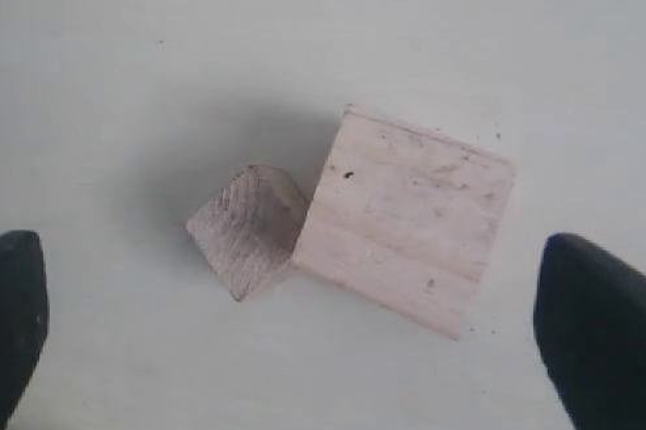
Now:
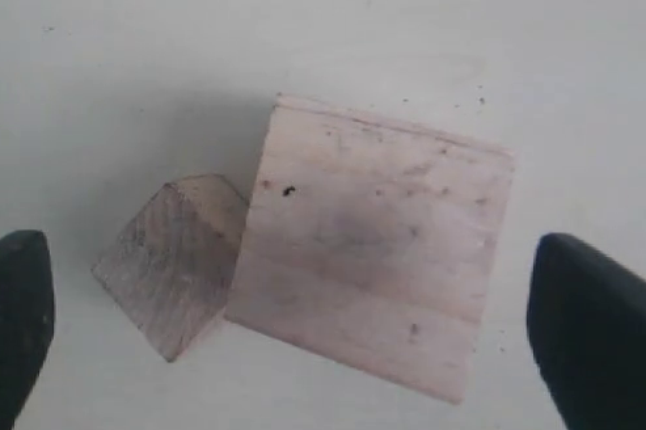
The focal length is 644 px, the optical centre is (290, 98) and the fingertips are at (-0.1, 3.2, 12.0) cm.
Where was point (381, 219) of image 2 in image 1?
[415, 202]
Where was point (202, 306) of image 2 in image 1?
[267, 261]
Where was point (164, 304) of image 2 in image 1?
[238, 257]
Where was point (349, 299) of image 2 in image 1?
[385, 257]
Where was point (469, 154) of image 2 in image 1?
[484, 161]
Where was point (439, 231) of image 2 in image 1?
[457, 214]
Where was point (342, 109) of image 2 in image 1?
[395, 121]
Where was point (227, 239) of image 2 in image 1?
[291, 213]
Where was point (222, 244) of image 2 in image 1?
[287, 216]
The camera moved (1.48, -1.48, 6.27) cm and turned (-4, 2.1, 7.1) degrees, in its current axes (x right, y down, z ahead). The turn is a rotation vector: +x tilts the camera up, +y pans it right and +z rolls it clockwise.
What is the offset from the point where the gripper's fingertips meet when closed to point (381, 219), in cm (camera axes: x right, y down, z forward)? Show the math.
Match in image 1: (415, 202)
Lens distortion: small
Corrected for the turn = (415, 202) rotated by (4, -2.1, -7.1) degrees = (399, 141)
Shift in y = 141 - 219 = -78 px
Pixels from centre = 141 - 98 = 43 px
Depth = (focal length × move down - pixels from centre × move ahead) / shift = (644 × (-1.48) - 43 × 6.27) / (-78) = (-953.12 - 269.61) / (-78) = -1222.73 / (-78) = 15.7 cm
Right of the camera = (x - centre x) × depth / focal length = (381 - 290) × 15.7 / 644 = 2.2 cm
Down from the camera = (y - centre y) × depth / focal length = (219 - 98) × 15.7 / 644 = 2.9 cm
Offset = (right, down, depth) - fingertips = (2.2, 2.9, 15.7) - (-0.1, 3.2, 12.0) = (2.3, -0.3, 3.7) cm
Would the fingertips close on that exact spot? no
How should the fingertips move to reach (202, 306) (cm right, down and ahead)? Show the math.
Match in image 1: (267, 261)
Lens distortion: small
Corrected for the turn = (267, 261) rotated by (4, -2.1, -7.1) degrees = (261, 217)
Shift in y = 217 - 306 = -89 px
Pixels from centre = 217 - 98 = 119 px
Depth = (focal length × move down - pixels from centre × move ahead) / shift = (644 × (-1.48) - 119 × 6.27) / (-89) = (-953.12 - 746.13) / (-89) = -1699.25 / (-89) = 19.1 cm
Right of the camera = (x - centre x) × depth / focal length = (202 - 290) × 19.1 / 644 = -2.6 cm
Down from the camera = (y - centre y) × depth / focal length = (306 - 98) × 19.1 / 644 = 6.2 cm
Offset = (right, down, depth) - fingertips = (-2.6, 6.2, 19.1) - (-0.1, 3.2, 12.0) = (-2.5, 3.0, 7.1) cm
Would the fingertips close on that exact spot? no
